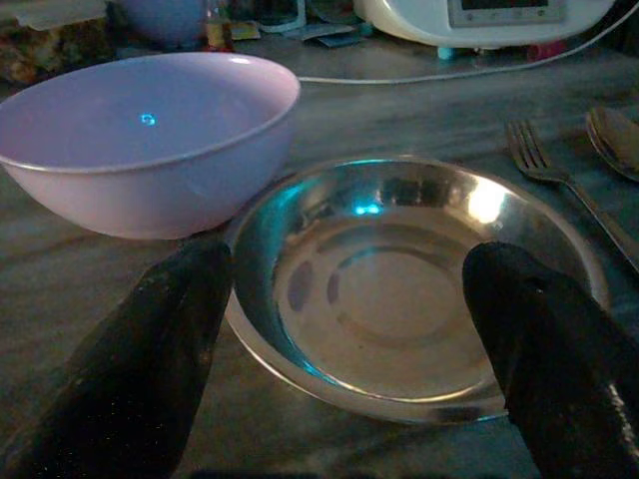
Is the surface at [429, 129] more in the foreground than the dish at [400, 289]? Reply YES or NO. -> NO
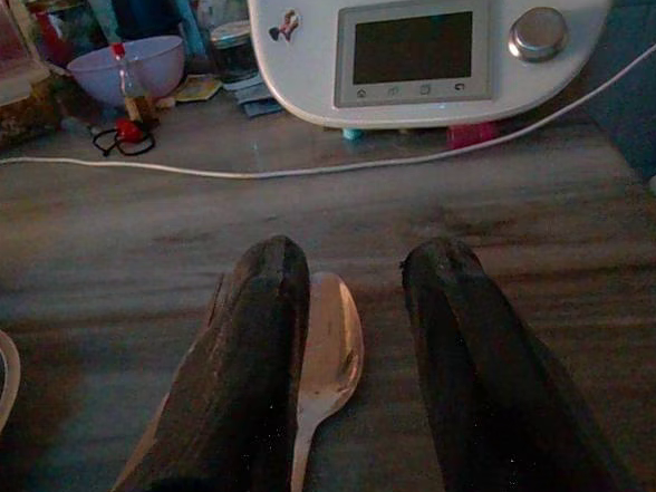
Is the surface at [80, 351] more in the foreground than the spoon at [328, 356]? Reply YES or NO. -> NO
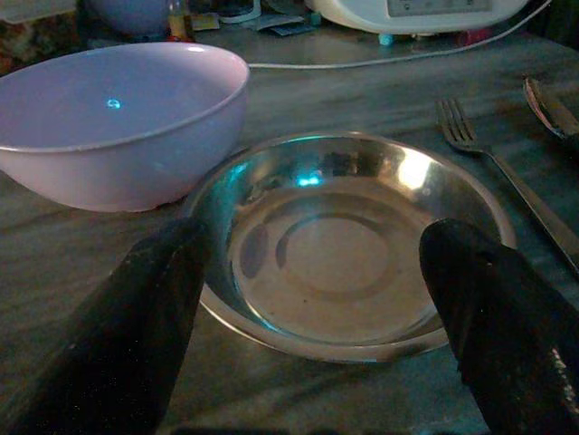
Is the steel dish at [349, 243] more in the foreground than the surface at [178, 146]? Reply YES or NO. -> NO
